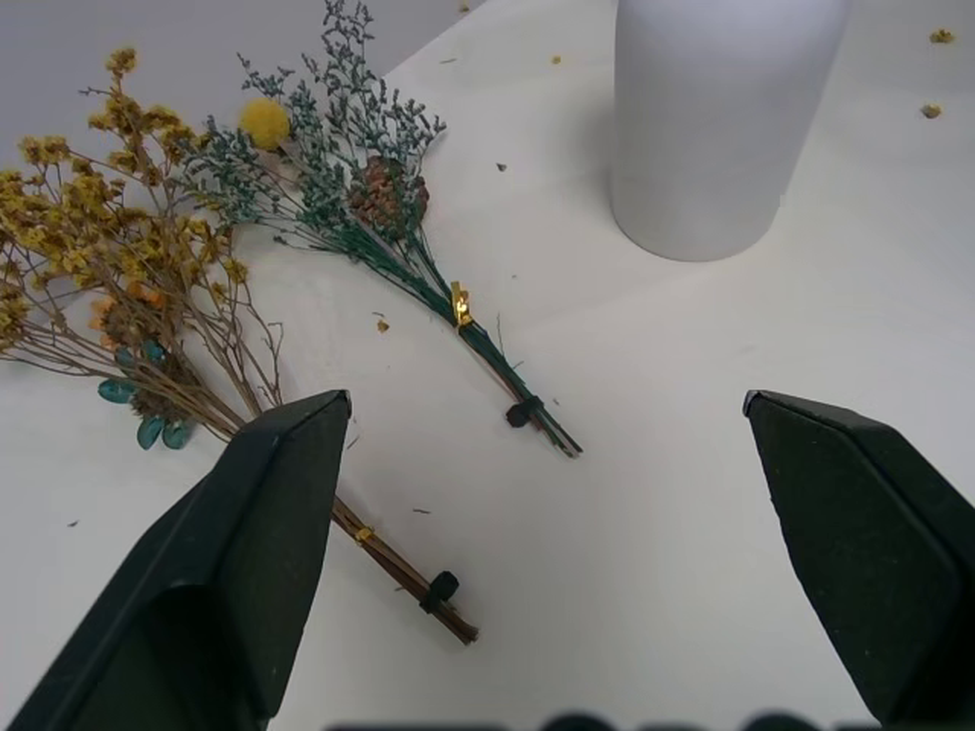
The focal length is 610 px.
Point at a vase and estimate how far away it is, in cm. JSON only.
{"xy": [719, 76], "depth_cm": 19.6}
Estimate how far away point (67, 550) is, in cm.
24.9
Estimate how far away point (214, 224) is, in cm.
33.0
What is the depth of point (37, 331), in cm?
30.6
